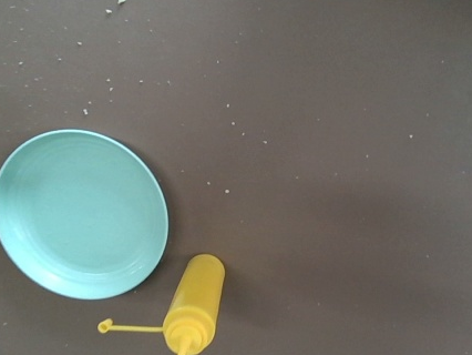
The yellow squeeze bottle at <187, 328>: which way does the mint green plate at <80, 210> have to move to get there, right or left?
Right.
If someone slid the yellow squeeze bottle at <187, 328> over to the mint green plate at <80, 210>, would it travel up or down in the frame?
Up.
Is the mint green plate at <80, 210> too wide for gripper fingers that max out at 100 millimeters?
Yes.
